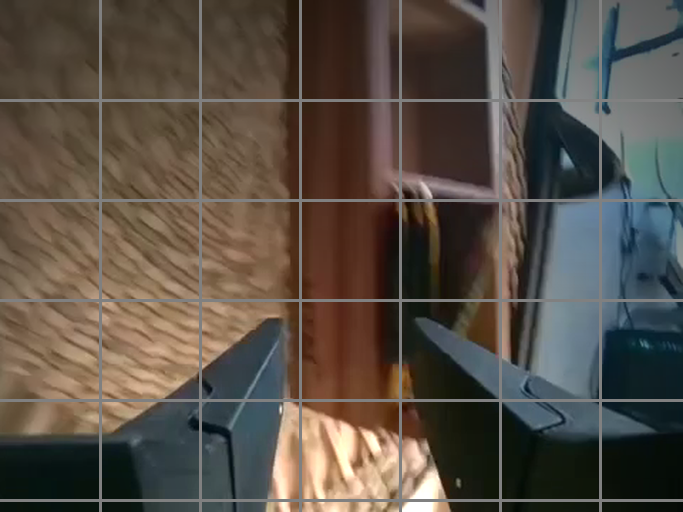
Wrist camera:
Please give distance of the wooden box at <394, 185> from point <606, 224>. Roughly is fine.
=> Roughly 275 cm
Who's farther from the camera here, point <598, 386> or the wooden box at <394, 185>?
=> Point <598, 386>
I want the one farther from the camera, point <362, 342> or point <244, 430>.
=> Point <362, 342>
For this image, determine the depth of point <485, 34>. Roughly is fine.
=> Roughly 20 cm
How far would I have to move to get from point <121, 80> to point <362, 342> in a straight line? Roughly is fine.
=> Roughly 12 cm
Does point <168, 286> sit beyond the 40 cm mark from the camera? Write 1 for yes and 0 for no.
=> 0
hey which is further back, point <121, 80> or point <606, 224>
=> Point <606, 224>
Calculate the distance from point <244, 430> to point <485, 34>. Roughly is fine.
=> Roughly 20 cm
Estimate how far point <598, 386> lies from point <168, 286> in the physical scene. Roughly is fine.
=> Roughly 266 cm
